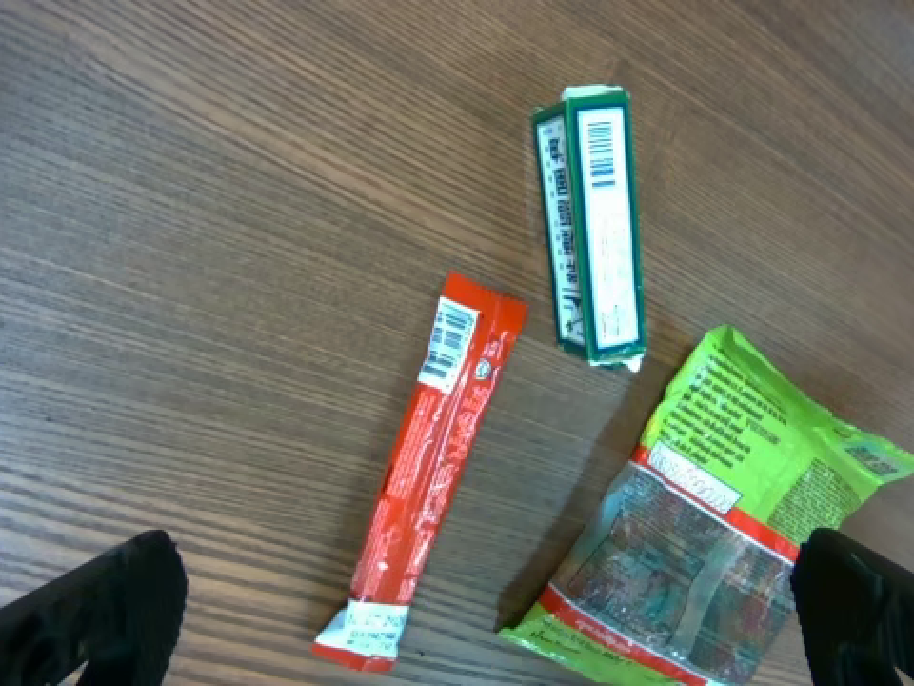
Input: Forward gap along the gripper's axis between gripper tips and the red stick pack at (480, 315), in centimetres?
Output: 14.8 centimetres
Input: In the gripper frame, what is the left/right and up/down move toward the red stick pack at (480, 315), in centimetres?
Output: left: 0.5 centimetres; down: 2.3 centimetres
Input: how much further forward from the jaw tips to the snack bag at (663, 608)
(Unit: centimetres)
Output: 12.2 centimetres
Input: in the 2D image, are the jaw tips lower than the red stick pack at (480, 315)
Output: yes
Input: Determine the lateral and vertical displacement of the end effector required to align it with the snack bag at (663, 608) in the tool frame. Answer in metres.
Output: right: 0.075 metres; down: 0.152 metres
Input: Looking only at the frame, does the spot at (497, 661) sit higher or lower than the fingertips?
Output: lower
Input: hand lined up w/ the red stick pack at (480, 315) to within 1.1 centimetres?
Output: no
